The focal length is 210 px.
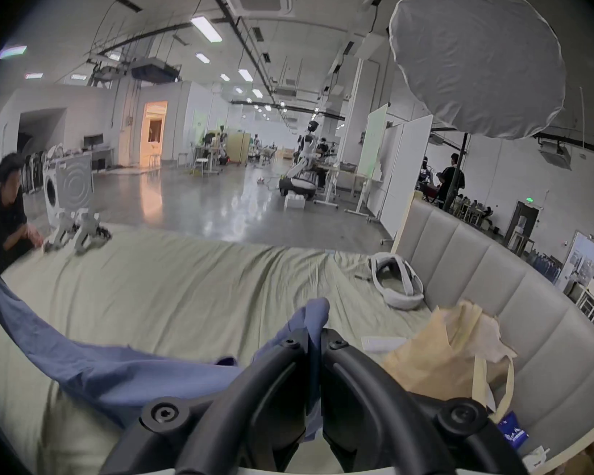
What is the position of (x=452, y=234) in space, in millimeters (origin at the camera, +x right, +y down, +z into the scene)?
(543, -15, 590)

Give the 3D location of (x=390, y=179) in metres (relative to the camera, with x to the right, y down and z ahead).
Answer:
(1.502, -0.951, 3.035)

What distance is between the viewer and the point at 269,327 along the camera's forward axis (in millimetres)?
517

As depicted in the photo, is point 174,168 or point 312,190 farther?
point 174,168

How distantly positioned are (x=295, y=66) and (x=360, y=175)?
17.338ft

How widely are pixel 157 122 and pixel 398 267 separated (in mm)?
7825

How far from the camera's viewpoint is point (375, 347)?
47.5 cm

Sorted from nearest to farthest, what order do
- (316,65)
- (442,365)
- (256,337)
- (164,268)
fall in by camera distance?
(442,365) < (256,337) < (164,268) < (316,65)

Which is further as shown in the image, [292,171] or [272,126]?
[272,126]

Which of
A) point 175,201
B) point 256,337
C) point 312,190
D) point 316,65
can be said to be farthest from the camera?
point 316,65

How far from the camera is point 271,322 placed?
0.533 m

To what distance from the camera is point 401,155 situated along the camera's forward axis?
2671mm

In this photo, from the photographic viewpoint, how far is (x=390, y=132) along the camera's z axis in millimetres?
3235

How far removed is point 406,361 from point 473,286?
37.1cm

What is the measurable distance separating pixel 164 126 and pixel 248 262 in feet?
23.425

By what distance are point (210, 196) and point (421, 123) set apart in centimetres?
347.9

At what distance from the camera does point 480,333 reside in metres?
0.284

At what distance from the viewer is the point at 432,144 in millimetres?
6426

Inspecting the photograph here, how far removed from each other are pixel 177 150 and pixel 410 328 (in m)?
7.255

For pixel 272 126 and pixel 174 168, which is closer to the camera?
pixel 174 168

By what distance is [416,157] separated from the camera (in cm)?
219.1

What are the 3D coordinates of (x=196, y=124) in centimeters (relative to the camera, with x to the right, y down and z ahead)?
(-337.0, -374.3, 571.2)

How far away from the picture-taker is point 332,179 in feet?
13.059
